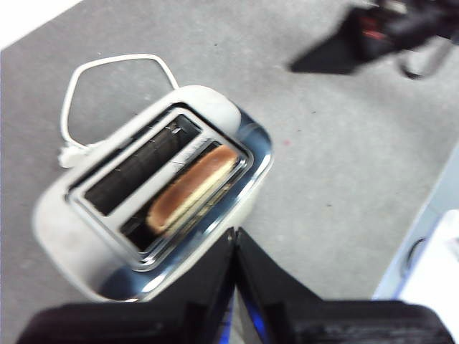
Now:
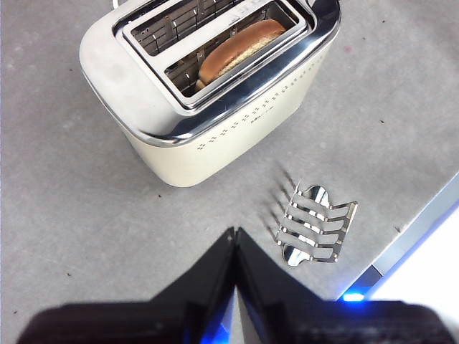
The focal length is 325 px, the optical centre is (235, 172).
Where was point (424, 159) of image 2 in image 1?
[373, 235]
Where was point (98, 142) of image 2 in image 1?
[59, 276]
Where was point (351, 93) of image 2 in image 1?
[297, 183]
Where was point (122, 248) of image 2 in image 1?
out of view
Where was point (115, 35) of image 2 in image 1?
[68, 201]
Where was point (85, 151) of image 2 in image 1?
[47, 289]
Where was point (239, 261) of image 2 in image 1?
on the gripper
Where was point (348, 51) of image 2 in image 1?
[288, 145]
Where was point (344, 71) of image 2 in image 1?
[287, 163]
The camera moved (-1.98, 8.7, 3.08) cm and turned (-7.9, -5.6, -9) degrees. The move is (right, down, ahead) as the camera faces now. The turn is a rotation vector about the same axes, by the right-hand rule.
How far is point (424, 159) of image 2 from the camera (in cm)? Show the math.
Same point in image 1: (373, 235)
Lens distortion: small
Without the rotation = (373, 235) rotated by (7.9, 5.6, 9) degrees = (400, 215)
Shift in y = 215 - 159 = 56 px
Pixels from centre = 215 - 172 = 43 px
Depth = (focal length × move down - pixels from centre × move ahead) / shift = (325 × 8.7 - 43 × 3.08) / 56 = (2827.5 - 132.44) / 56 = 2695.06 / 56 = 48.1 cm
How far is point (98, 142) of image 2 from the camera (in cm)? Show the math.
Same point in image 1: (59, 276)
Lens distortion: small
Without the rotation = (59, 276) rotated by (7.9, 5.6, 9) degrees = (93, 201)
Shift in y = 201 - 142 = 59 px
Pixels from centre = 201 - 172 = 29 px
Depth = (focal length × move down - pixels from centre × move ahead) / shift = (325 × 8.7 - 29 × 3.08) / 59 = (2827.5 - 89.32) / 59 = 2738.18 / 59 = 46.4 cm
